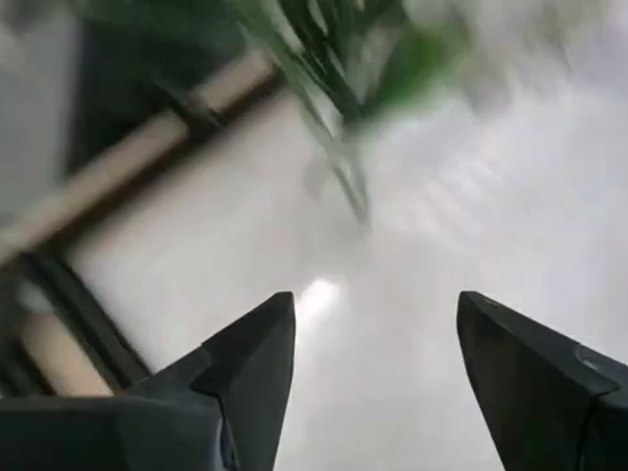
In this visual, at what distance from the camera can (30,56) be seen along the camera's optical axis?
4.623 feet

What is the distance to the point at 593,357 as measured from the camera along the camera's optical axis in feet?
0.220

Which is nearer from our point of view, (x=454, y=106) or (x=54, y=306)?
(x=54, y=306)

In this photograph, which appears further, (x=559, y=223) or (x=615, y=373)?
(x=559, y=223)

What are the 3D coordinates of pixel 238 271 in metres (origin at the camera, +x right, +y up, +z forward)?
(-0.054, -0.026, 0.313)

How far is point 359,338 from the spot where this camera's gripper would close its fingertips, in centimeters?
19.4

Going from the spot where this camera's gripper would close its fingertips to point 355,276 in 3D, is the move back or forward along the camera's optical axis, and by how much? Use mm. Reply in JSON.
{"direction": "forward", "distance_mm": 202}

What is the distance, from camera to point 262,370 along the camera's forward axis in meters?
0.076

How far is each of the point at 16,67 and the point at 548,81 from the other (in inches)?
63.16

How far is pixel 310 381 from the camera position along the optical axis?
0.286 metres

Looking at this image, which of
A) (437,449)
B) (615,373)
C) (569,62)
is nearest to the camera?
(615,373)

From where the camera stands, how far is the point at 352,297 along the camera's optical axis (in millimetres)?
305

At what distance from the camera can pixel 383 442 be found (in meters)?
0.272

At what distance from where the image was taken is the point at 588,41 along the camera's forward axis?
14.83 inches

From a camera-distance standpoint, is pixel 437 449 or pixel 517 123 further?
pixel 517 123

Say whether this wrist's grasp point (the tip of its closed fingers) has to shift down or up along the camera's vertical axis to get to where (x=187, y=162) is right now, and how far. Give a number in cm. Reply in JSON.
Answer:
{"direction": "up", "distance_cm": 7.7}

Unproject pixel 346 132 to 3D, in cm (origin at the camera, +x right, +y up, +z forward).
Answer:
(2.7, 8.5, 35.0)

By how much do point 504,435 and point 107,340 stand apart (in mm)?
269

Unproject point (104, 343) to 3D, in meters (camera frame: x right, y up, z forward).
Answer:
(-0.137, -0.071, 0.284)

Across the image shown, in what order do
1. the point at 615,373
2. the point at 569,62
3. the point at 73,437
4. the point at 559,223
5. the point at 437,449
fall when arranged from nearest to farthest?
the point at 73,437
the point at 615,373
the point at 437,449
the point at 559,223
the point at 569,62

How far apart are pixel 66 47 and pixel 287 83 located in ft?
4.569

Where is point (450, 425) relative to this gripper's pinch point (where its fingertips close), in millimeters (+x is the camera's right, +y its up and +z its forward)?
(75, -107, 166)

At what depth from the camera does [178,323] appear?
300mm

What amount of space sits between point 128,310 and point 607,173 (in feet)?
1.272

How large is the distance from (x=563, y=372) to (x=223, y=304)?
0.869ft

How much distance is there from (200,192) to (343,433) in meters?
0.203

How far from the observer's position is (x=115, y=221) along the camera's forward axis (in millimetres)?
324
